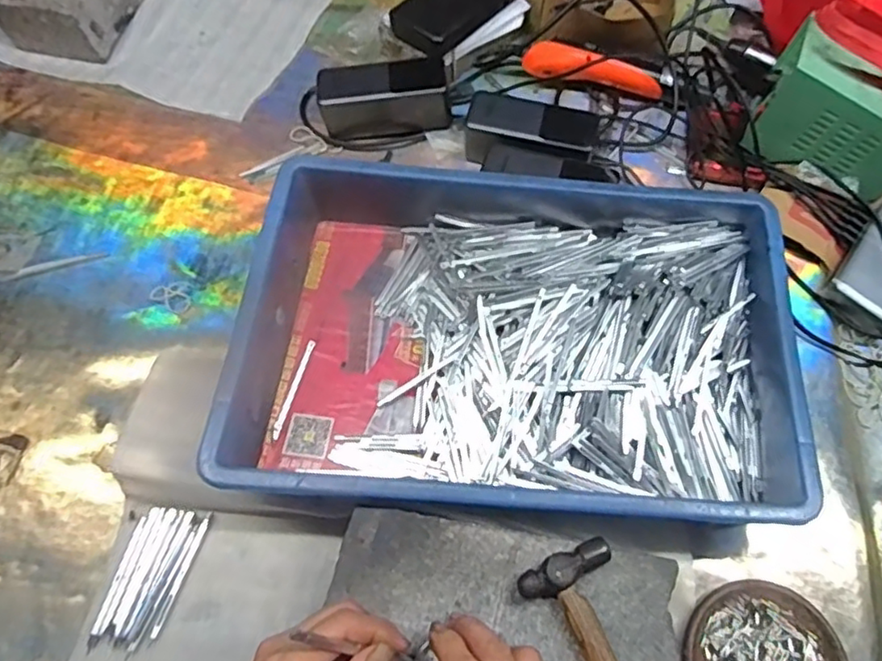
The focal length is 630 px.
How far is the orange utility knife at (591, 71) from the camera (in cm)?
70.4
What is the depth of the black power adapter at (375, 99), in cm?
66.0
